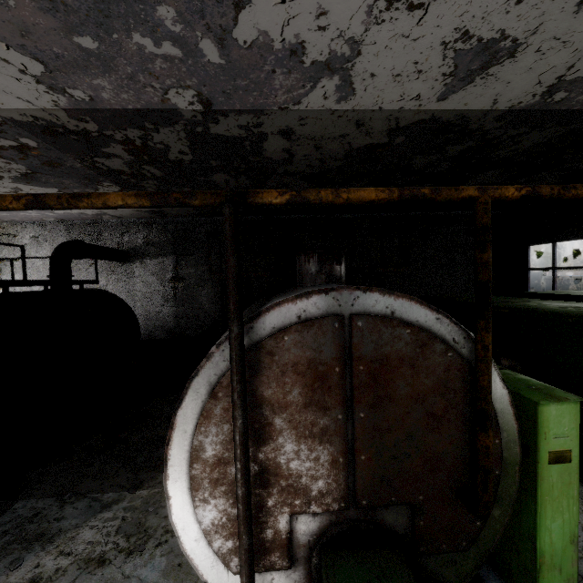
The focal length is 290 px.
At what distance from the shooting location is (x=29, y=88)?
450cm

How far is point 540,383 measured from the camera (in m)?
3.49

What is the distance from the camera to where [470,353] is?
2.95 metres

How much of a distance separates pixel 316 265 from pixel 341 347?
1.39 m

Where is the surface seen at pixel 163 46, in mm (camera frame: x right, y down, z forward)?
(-1661, -3186, 3783)

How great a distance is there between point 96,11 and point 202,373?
4183 mm

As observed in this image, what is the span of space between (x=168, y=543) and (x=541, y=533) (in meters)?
4.78

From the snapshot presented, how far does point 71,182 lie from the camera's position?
28.4ft

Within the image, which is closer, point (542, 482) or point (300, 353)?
point (300, 353)

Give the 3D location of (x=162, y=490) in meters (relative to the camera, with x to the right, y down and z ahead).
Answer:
(-2.39, 3.69, 5.40)

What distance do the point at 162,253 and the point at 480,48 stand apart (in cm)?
1337

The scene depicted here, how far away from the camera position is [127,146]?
6.50 metres

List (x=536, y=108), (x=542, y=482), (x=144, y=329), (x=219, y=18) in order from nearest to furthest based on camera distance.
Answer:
(x=542, y=482)
(x=219, y=18)
(x=536, y=108)
(x=144, y=329)

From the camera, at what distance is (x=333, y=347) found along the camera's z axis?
2.81 metres

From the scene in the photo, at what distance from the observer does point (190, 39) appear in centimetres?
370

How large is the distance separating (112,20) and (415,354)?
5.05m

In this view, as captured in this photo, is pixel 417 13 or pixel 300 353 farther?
pixel 417 13

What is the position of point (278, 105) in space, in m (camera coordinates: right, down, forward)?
(-0.23, -3.30, 5.17)

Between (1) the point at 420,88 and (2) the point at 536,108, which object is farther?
(2) the point at 536,108

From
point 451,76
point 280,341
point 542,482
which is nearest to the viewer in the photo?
point 280,341

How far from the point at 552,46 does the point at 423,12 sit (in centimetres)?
216

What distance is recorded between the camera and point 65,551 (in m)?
4.23

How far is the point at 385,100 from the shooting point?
5148 millimetres
